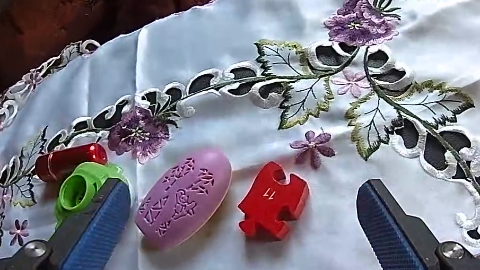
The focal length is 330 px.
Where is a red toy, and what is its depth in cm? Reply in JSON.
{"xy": [272, 202], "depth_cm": 18.3}
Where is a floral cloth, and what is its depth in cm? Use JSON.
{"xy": [408, 61], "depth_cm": 22.7}
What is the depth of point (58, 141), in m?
0.285
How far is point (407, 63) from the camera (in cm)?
22.6
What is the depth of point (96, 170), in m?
0.211
